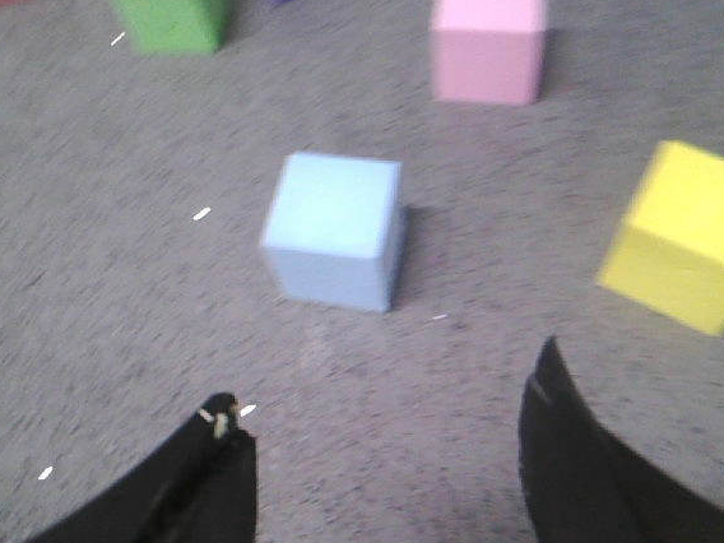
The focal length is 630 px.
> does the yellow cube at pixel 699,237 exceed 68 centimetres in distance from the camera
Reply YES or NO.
NO
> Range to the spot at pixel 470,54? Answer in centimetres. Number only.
39.2
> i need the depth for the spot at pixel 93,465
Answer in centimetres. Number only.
31.7
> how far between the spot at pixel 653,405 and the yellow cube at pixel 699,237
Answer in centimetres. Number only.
8.5
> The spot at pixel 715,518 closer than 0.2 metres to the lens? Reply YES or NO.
YES
